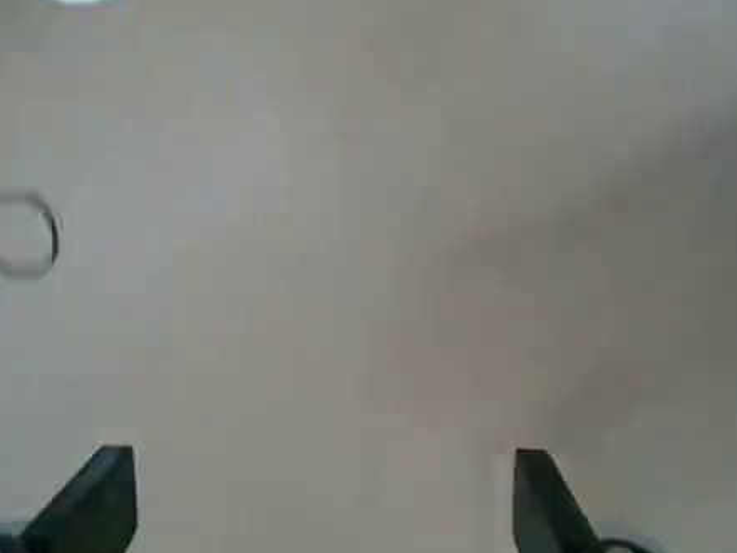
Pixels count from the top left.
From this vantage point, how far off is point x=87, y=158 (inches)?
23.3 in

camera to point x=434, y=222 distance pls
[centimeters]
59.0 cm

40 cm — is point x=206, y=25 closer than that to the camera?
No

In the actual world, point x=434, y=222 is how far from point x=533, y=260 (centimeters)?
9.7 cm

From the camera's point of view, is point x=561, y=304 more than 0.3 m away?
Yes

